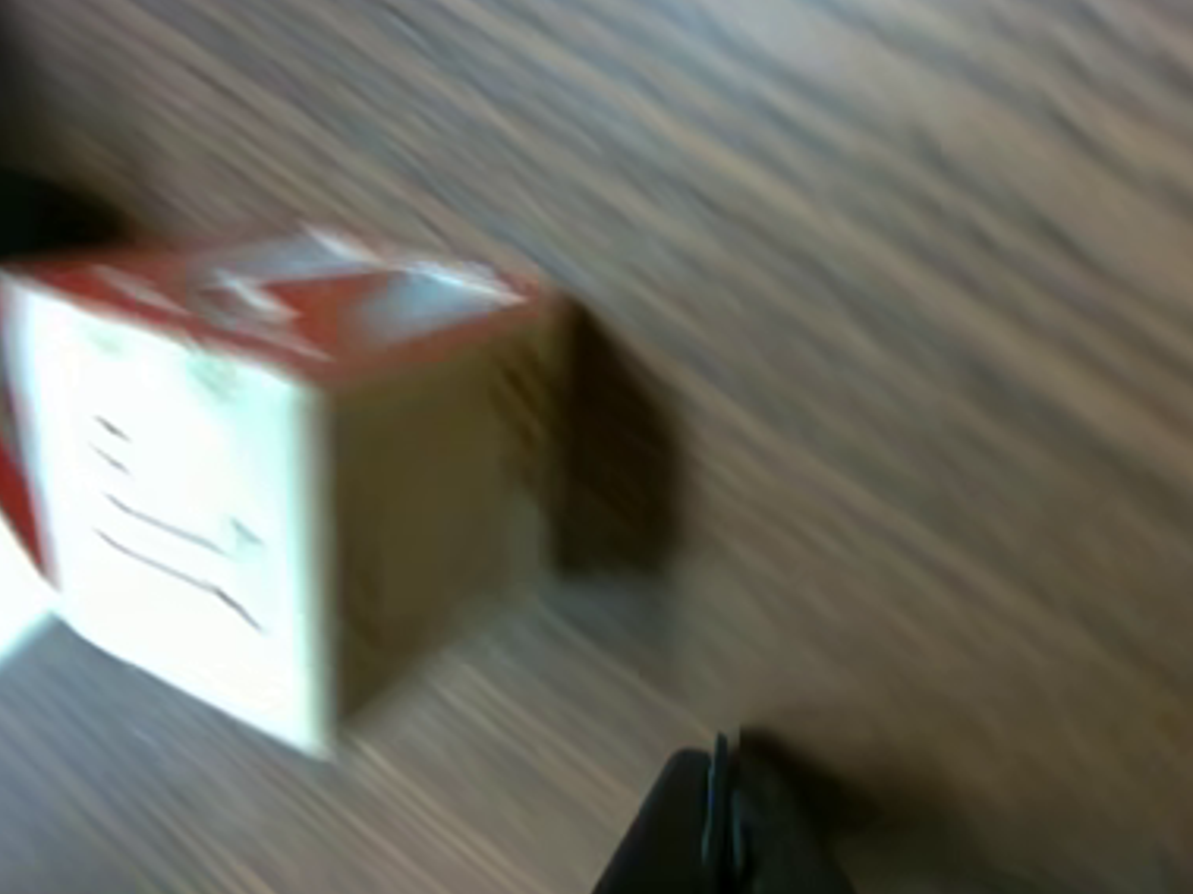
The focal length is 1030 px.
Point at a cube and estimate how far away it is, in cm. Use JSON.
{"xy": [288, 388], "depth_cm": 6.6}
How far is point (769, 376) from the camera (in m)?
0.083
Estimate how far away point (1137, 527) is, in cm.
7.4
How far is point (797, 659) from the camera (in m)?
0.090
